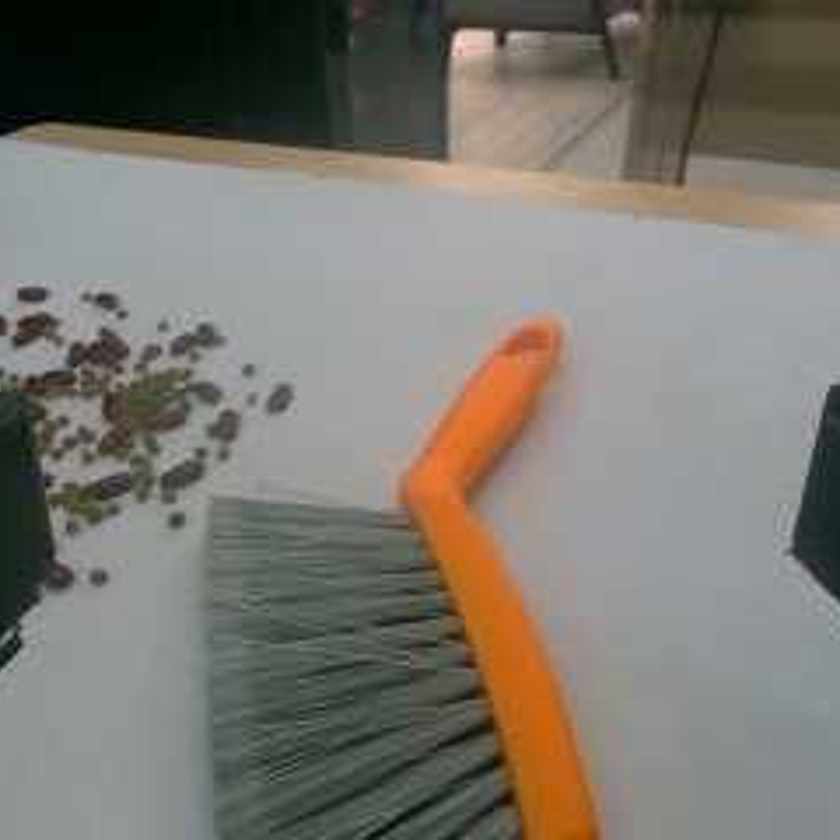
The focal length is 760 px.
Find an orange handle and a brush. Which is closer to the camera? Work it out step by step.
Orange handle: pixel (477, 428), depth ≈ 25.0 cm
Brush: pixel (386, 708), depth ≈ 18.3 cm
Compare the depths: 18.3 < 25.0
Answer: brush
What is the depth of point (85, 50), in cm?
120.3
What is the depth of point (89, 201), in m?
0.50
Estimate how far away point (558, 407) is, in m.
0.28
